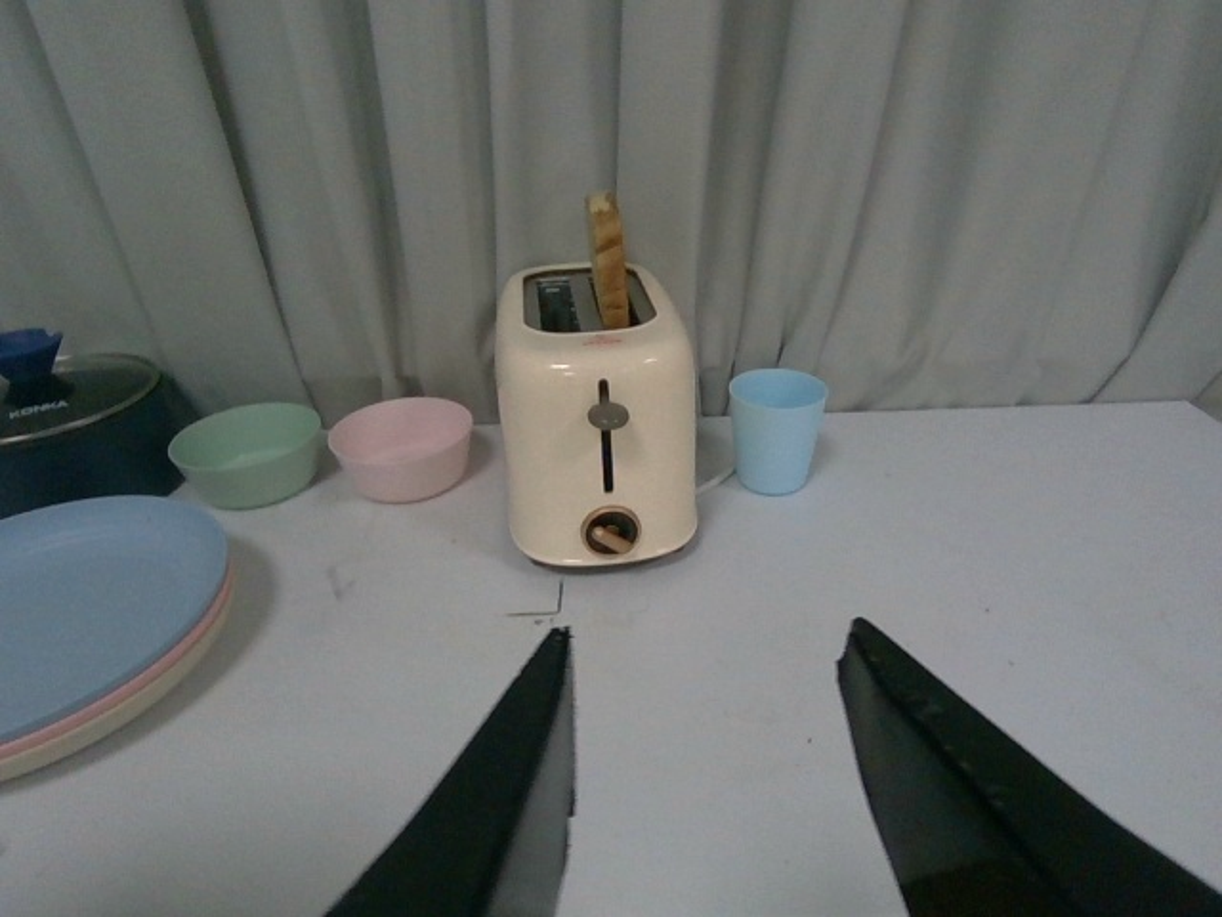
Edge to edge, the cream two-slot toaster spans 0.125 m.
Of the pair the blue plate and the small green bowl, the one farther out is the small green bowl.
